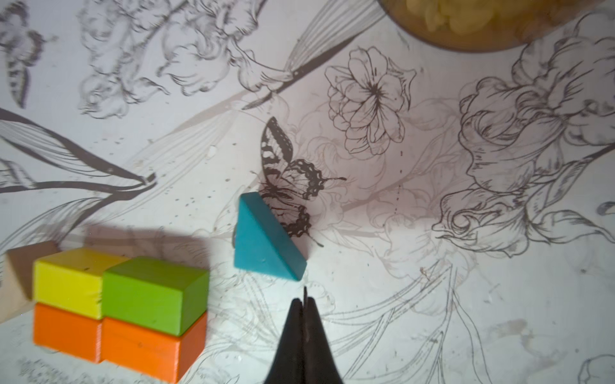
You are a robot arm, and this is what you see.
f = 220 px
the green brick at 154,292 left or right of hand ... left
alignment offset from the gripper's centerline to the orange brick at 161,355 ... left 92 mm and down 65 mm
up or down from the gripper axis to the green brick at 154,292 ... down
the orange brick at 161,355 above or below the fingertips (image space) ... below
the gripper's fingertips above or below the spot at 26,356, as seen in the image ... above
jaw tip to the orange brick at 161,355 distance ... 114 mm
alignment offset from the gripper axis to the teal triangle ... left 21 mm and up 1 mm
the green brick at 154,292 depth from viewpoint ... 139 mm
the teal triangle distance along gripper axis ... 32 mm
